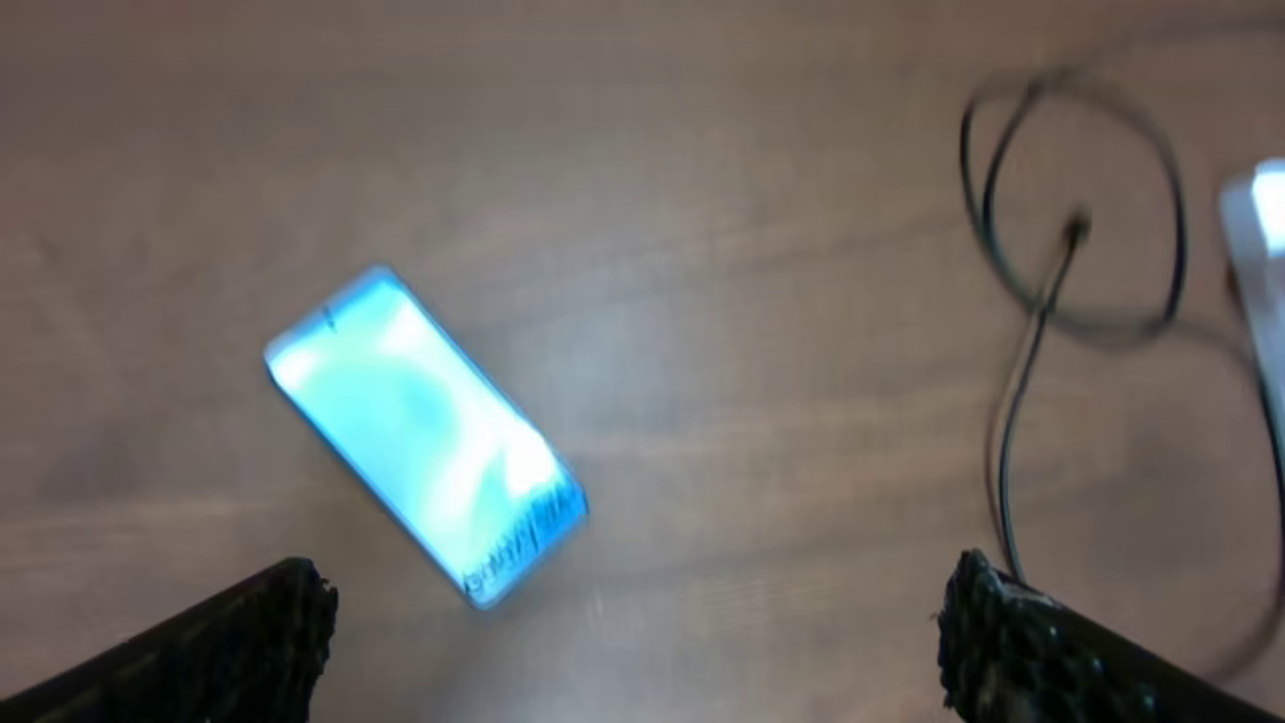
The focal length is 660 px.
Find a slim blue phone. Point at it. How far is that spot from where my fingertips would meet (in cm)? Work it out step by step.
Where the fingertips would meet: pixel (638, 593), depth ≈ 9.5 cm
Slim blue phone: pixel (438, 442), depth ≈ 31.9 cm
Forward = object depth - fingertip depth = 31.9 - 9.5 = 22.4 cm
Right of the fingertips ≈ -10.0 cm
Down from the fingertips ≈ 0.5 cm
Total distance = √(forward² + right² + down²) = √(22.4² + (-10.0)² + 0.5²) = 24.5 cm
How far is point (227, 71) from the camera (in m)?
0.33
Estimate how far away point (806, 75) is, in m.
0.41
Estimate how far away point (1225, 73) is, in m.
0.50
